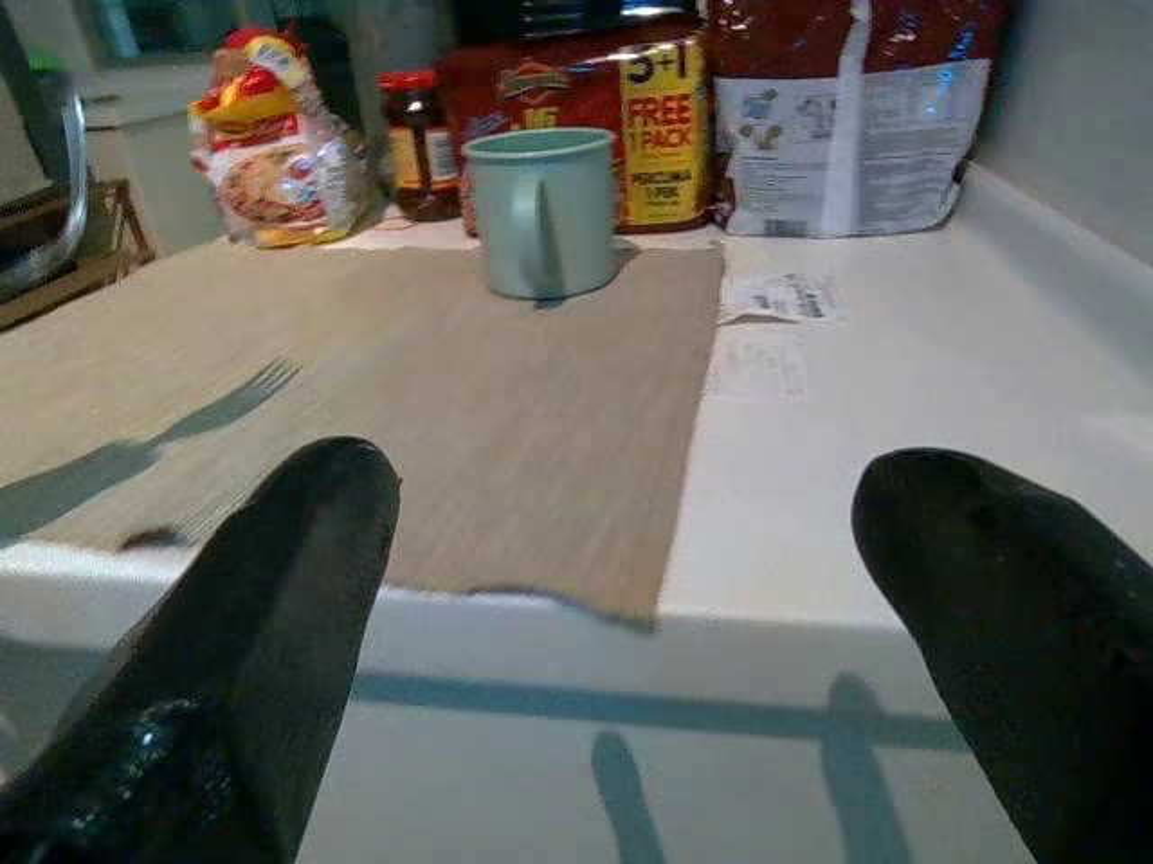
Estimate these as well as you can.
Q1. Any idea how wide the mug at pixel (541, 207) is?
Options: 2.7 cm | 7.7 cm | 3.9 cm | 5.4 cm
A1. 7.7 cm

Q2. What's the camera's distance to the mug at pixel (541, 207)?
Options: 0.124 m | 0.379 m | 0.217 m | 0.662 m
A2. 0.379 m

